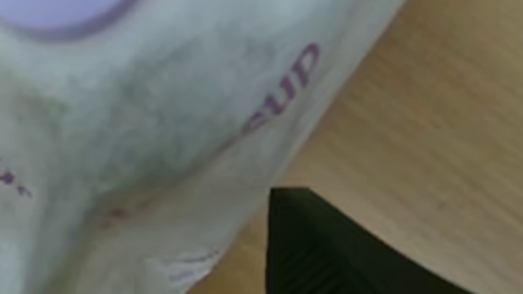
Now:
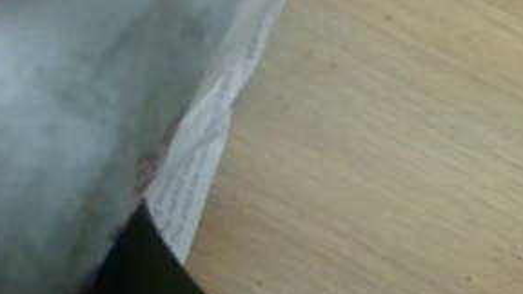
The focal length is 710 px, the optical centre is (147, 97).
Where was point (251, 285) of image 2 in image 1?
[431, 128]
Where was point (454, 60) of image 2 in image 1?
out of view
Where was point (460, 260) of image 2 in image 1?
out of view
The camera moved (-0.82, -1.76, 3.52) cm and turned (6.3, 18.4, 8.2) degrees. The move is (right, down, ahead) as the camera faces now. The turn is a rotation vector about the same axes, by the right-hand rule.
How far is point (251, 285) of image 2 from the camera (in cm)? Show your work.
Same point in image 1: (431, 128)
Lens distortion: small
Without the rotation = (431, 128) rotated by (-6.3, -18.4, -8.2) degrees = (198, 180)
Shift in y = 180 - 285 = -105 px
Pixels from centre = 180 - 97 = 83 px
Depth = (focal length * move down - pixels from centre * move ahead) / shift = (710 * (-1.76) - 83 * 3.52) / (-105) = (-1249.6 - 292.16) / (-105) = -1541.76 / (-105) = 14.7 cm
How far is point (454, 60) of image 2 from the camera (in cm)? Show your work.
Same point in image 1: out of view, so can't triangulate
Depth by eye: about 17.5 cm
